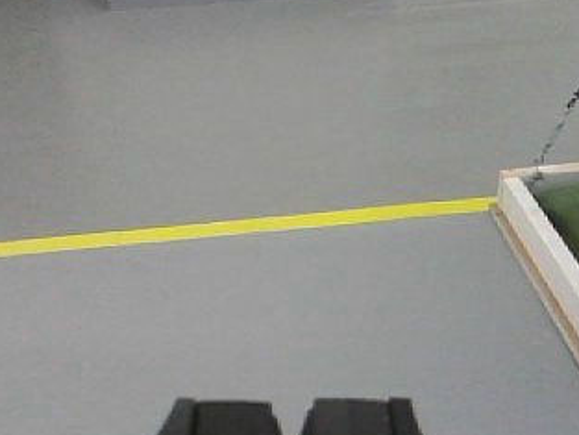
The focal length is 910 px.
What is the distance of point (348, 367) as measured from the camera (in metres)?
1.451

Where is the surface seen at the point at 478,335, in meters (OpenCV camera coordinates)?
(0.310, 0.195, 1.498)

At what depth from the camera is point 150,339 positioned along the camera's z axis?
1541mm

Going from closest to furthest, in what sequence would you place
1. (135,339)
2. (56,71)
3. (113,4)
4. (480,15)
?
(135,339)
(56,71)
(480,15)
(113,4)

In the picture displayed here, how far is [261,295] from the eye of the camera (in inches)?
64.11

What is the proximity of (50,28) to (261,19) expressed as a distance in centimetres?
66.4

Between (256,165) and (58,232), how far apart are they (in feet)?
1.521

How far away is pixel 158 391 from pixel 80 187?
2.350ft

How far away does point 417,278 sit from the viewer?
1.647 metres

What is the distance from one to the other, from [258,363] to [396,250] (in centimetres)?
40.0

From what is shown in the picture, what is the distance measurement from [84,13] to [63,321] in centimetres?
165.9

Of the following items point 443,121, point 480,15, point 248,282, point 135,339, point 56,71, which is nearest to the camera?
point 135,339

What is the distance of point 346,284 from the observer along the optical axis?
1.642 meters

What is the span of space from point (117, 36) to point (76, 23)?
0.191m

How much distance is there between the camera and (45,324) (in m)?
1.593

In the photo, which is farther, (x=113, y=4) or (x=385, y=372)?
(x=113, y=4)

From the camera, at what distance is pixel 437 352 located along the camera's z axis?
4.827 ft

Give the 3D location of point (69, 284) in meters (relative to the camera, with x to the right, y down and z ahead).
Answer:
(-0.407, 0.123, 1.690)

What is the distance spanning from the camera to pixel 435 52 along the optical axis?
255.4 cm

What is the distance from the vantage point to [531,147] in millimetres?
2063

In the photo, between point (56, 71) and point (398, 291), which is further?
point (56, 71)

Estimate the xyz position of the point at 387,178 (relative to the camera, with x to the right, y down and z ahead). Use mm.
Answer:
(211, -84, 1967)
